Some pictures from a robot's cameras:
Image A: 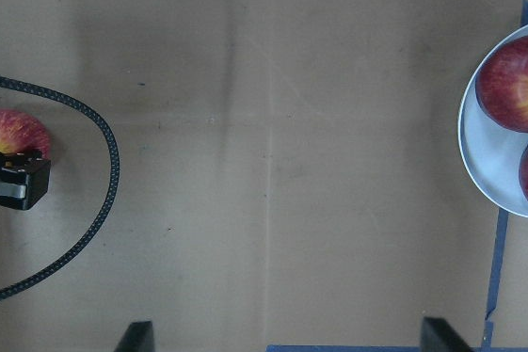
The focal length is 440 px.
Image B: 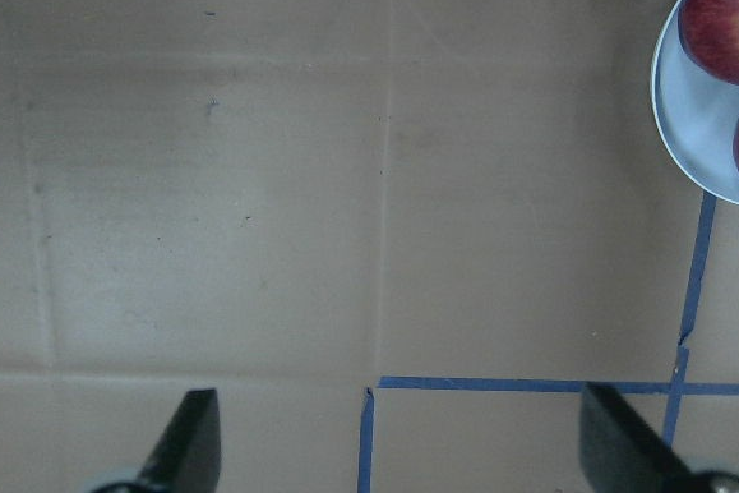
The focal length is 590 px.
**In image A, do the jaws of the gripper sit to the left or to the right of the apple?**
Left

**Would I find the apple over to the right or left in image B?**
Right

